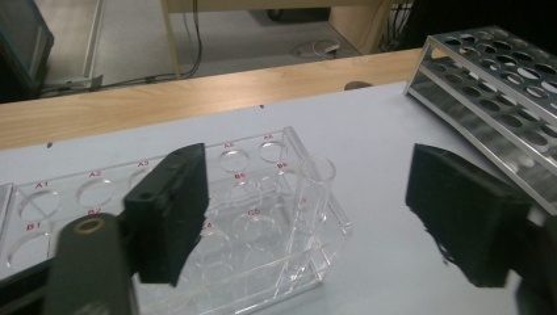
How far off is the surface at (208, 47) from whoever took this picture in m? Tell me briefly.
From where the picture was taken, the surface at (208, 47) is about 1.7 meters away.
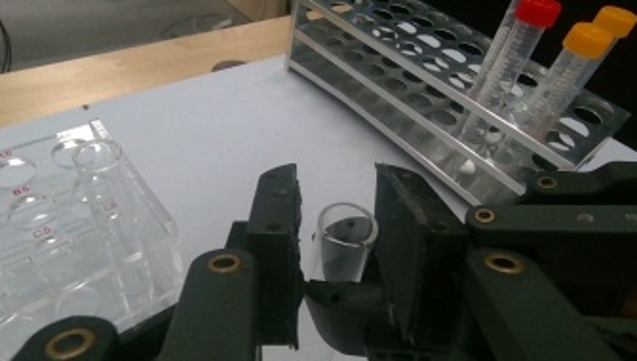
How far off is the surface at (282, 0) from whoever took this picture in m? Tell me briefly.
From where the picture was taken, the surface at (282, 0) is about 1.8 meters away.
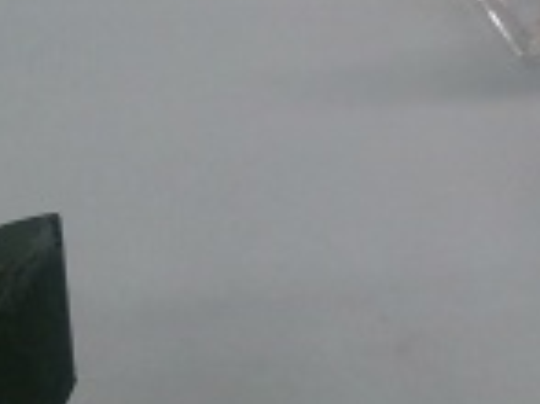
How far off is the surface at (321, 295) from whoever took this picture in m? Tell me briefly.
From where the picture was taken, the surface at (321, 295) is about 0.2 meters away.
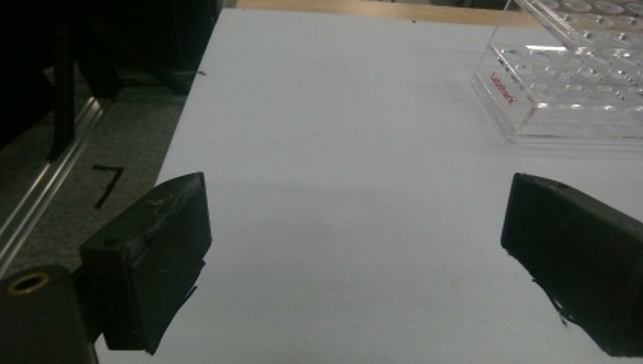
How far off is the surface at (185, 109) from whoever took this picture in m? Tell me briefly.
From where the picture was taken, the surface at (185, 109) is about 0.2 meters away.
